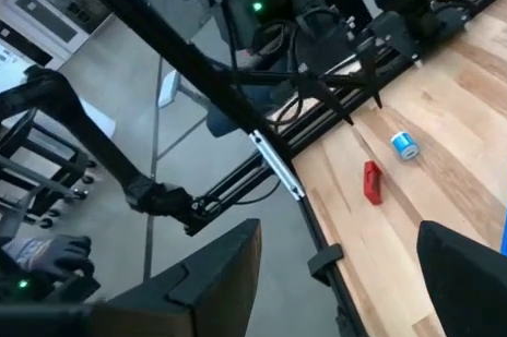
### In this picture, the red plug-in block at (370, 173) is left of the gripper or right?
I'm going with right.

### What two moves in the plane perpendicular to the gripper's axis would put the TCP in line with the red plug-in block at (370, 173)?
It's 0.087 metres to the right and 0.136 metres down.

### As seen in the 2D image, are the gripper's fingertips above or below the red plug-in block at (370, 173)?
In the 2D image, the gripper's fingertips are below the red plug-in block at (370, 173).

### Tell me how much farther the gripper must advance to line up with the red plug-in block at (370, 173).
0.419 metres from the fingertips.

